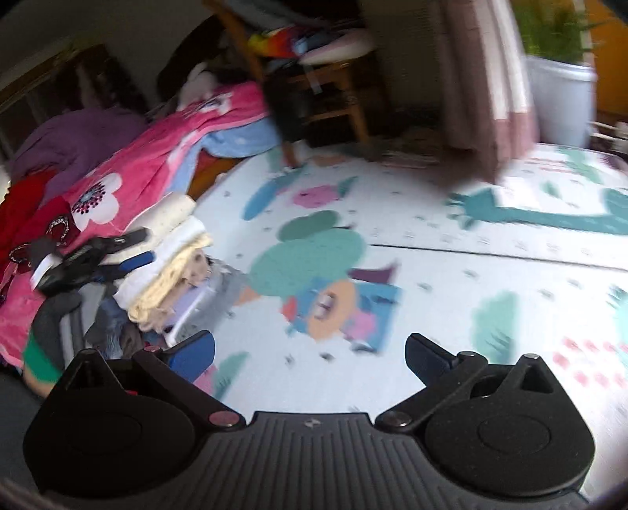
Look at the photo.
Prompt: I need the actual distance from the wooden chair at (357, 123) to the pink flowered blanket at (157, 157), not the on-screen one. Reply in plain English.
Response: About 0.741 metres.

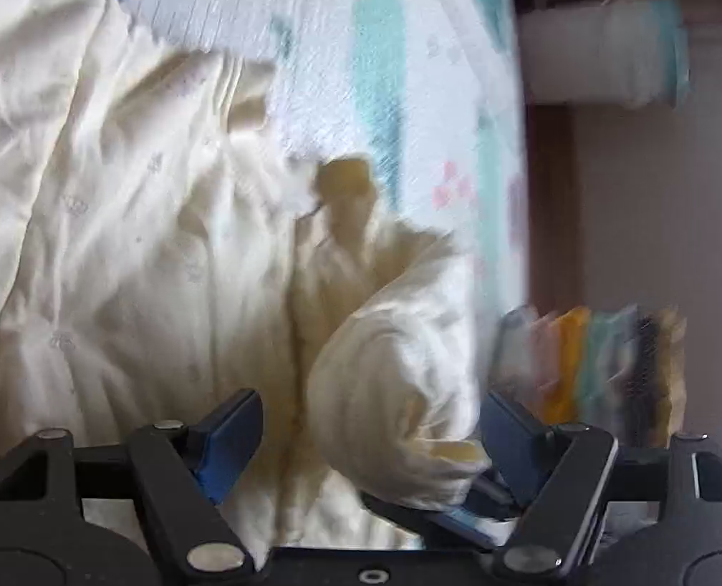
Prompt: I need the actual distance from the white bucket at (600, 51) to the pale wall at (693, 217), not the on-screen one. Reply in plain English.
Response: About 0.583 metres.

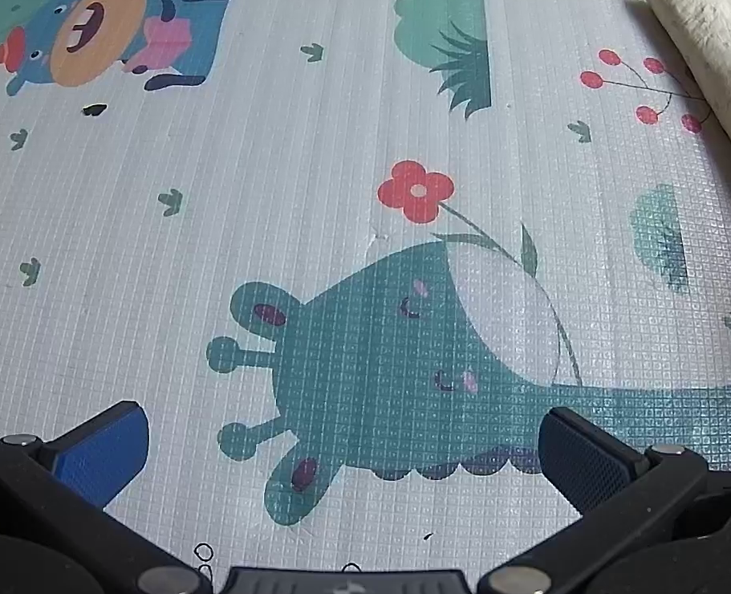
Prompt: I need the actual distance from the spot at pixel (464, 164) to the spot at pixel (194, 25), not the on-screen one. Reply in plain English.
Response: About 0.316 metres.

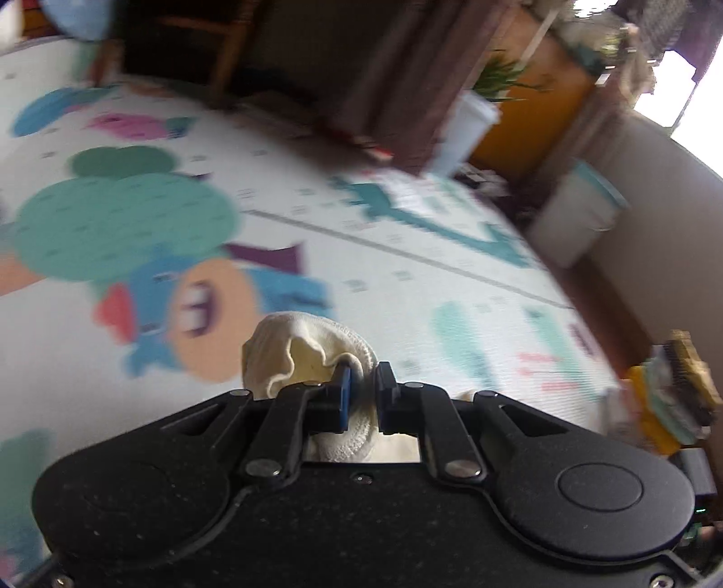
Prompt: I need the actual distance from the spot at pixel (88, 415) to the spot at pixel (358, 499), not the on-screen one. Reply in plain English.
Response: About 0.291 metres.

